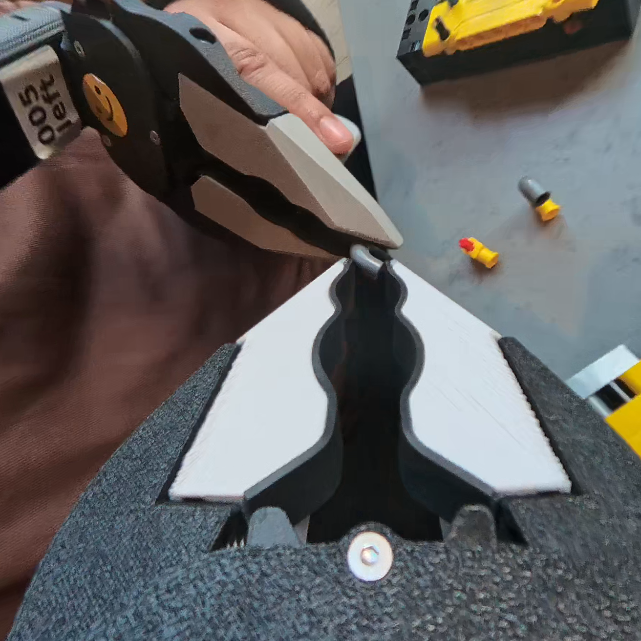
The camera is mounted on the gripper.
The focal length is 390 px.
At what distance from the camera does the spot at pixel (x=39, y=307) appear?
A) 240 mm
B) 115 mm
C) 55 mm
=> A) 240 mm
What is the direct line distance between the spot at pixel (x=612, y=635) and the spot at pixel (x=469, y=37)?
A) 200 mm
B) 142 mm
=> A) 200 mm
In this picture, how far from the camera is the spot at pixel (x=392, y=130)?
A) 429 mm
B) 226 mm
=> B) 226 mm
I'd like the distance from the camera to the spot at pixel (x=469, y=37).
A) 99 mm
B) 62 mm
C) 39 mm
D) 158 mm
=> D) 158 mm
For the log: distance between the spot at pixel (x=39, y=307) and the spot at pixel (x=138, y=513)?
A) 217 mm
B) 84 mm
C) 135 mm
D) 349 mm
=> A) 217 mm
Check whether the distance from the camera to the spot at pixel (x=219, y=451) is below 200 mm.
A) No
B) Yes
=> B) Yes
